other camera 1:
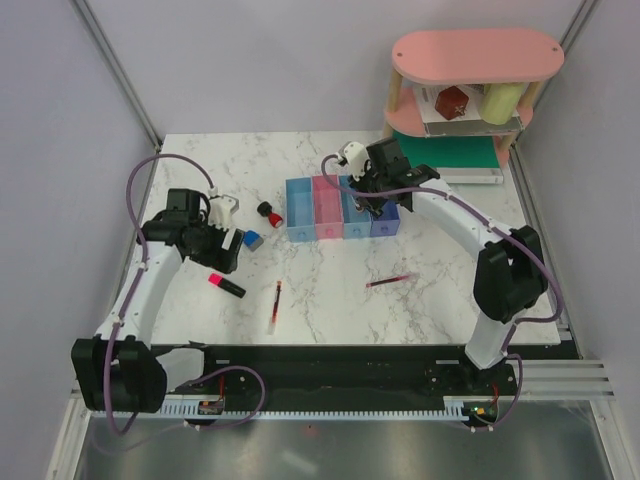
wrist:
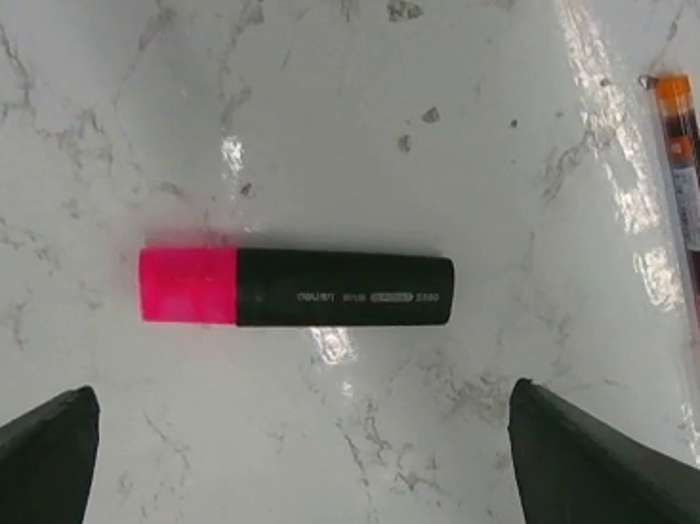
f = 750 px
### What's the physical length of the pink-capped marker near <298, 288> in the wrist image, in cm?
Maybe 10.4 centimeters.

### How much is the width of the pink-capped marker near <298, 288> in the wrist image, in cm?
Somewhere near 2.5 centimeters.

